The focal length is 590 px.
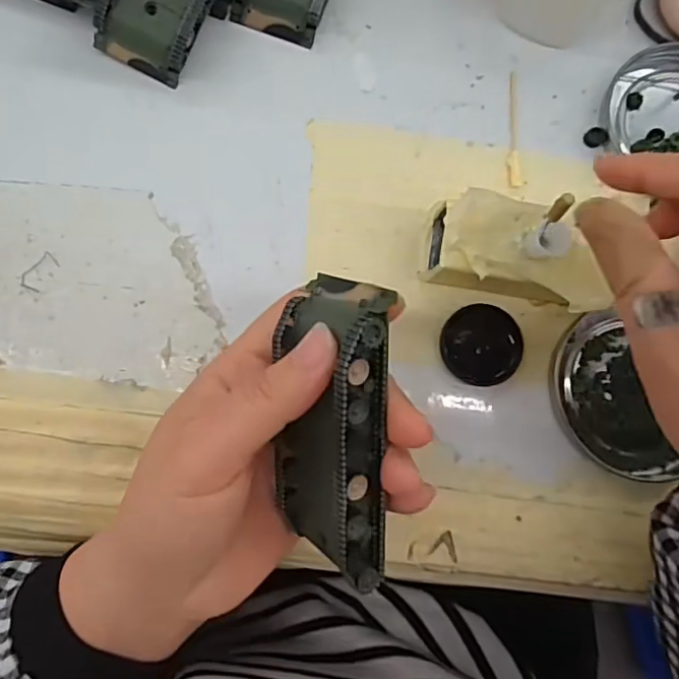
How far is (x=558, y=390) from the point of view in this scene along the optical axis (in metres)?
0.276

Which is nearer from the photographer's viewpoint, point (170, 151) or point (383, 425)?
point (383, 425)

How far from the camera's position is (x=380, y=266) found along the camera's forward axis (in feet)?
0.893

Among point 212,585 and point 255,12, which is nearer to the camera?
point 212,585

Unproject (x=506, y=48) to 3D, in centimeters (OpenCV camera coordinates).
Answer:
(8.3, -14.5, 28.6)

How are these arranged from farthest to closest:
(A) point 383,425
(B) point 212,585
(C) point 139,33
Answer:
(C) point 139,33
(B) point 212,585
(A) point 383,425

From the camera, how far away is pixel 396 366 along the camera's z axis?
269 mm

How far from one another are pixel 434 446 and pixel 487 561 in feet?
0.175

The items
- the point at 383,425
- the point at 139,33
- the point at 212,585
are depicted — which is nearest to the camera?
the point at 383,425

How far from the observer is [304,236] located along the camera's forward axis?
10.63 inches

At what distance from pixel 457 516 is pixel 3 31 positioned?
0.311 metres

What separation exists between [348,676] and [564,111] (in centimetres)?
28.0

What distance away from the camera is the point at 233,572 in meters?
0.220

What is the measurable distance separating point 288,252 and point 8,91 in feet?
0.509

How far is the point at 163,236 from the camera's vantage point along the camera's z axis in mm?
263

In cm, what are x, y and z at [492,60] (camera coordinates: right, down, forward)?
(7.5, -13.9, 28.6)

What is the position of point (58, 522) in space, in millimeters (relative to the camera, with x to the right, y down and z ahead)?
(-119, 77, 247)

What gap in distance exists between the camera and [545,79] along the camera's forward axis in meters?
0.287

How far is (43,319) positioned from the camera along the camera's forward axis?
0.255 m

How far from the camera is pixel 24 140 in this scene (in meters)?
0.260

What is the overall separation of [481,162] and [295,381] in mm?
163

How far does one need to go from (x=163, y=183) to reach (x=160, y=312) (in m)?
0.061

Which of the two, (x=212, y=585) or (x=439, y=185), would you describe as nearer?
(x=212, y=585)
